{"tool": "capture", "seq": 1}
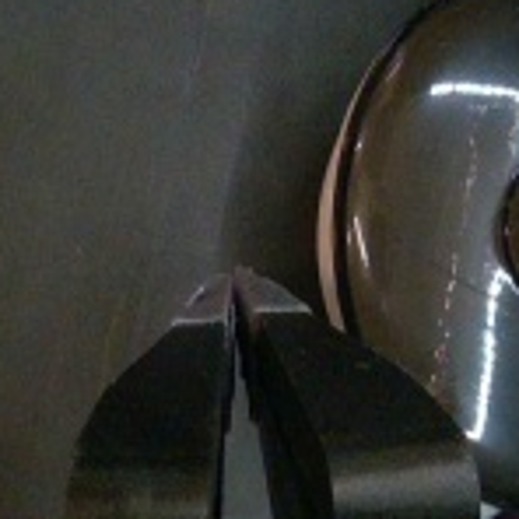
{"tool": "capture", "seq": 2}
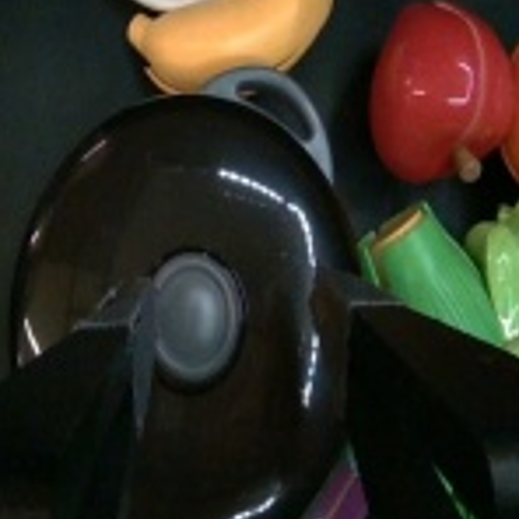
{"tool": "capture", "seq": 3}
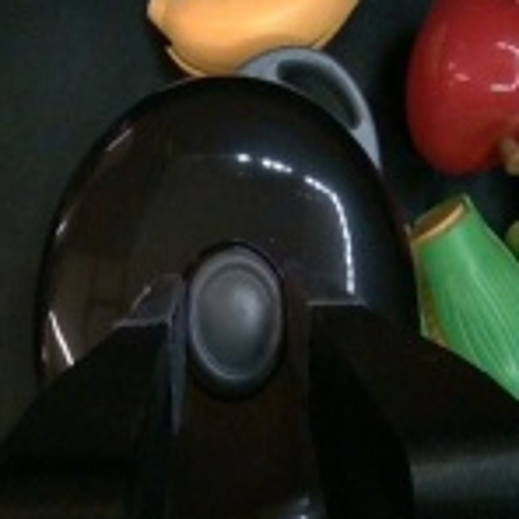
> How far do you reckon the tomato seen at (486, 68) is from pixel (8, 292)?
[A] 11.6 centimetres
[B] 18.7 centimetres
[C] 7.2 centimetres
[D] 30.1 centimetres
B
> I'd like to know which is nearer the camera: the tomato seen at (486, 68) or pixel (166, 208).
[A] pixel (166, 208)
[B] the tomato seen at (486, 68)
A
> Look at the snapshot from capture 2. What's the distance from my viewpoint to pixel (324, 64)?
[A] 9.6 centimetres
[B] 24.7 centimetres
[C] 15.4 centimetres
B
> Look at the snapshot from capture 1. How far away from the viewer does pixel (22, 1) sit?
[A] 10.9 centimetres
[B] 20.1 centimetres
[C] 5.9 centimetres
B
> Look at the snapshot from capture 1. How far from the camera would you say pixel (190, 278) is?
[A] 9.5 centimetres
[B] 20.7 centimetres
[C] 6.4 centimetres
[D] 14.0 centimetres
B
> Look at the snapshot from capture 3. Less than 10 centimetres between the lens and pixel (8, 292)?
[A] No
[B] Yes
A
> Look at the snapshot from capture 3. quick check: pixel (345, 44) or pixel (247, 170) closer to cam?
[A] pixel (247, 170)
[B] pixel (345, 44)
A
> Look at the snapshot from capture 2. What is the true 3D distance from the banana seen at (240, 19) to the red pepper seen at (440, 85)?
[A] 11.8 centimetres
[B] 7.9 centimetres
B
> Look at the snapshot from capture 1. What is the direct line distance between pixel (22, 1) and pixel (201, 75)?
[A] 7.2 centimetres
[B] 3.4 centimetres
A
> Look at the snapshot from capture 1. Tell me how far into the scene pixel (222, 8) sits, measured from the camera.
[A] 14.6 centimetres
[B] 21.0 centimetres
B
